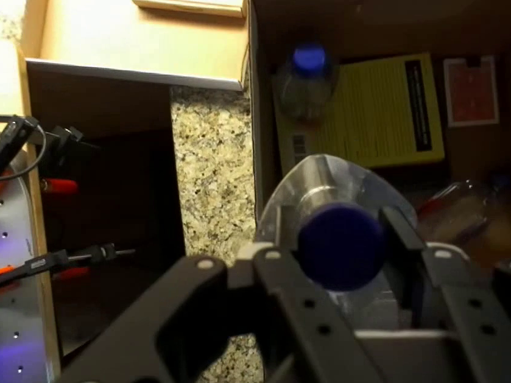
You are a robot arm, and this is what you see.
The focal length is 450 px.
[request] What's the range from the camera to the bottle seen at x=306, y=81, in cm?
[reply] 41.2 cm
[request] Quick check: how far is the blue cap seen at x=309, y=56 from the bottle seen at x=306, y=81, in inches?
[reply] 0.9 in
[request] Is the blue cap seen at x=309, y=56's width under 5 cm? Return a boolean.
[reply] true
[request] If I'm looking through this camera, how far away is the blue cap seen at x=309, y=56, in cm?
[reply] 40.8 cm
